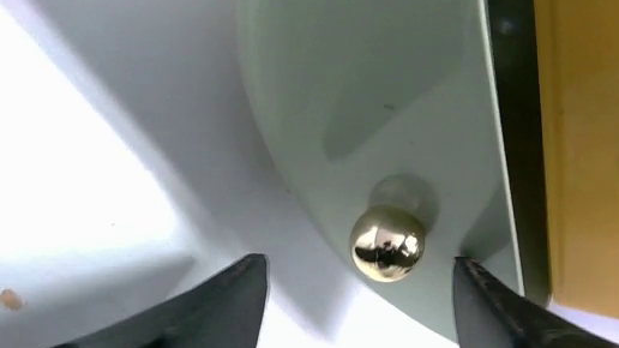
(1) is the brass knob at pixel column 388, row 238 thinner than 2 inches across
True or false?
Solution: True
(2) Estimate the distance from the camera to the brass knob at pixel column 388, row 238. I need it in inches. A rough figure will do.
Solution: 6
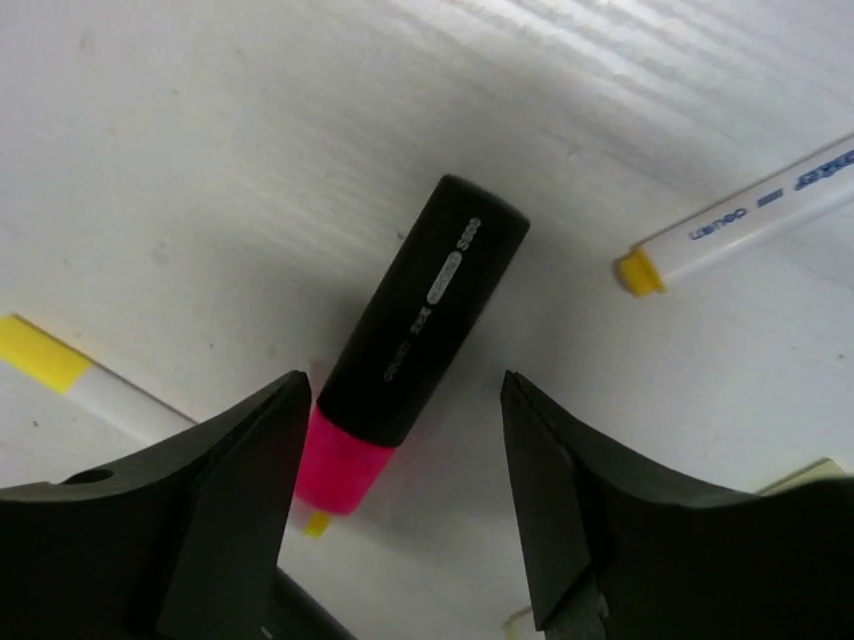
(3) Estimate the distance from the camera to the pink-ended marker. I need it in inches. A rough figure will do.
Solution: 5
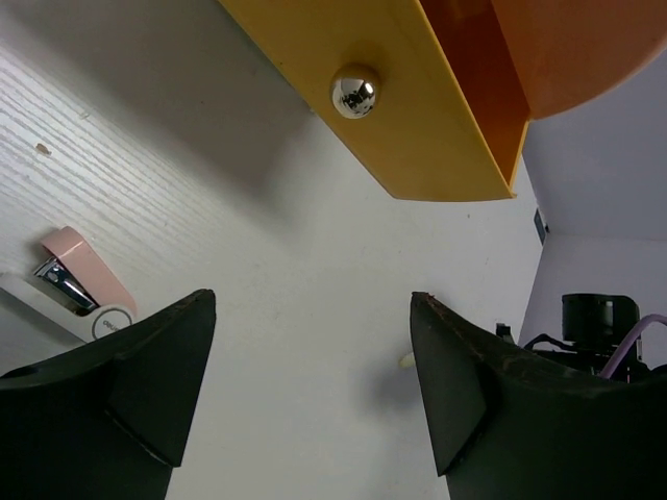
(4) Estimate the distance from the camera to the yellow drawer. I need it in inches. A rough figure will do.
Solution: 8
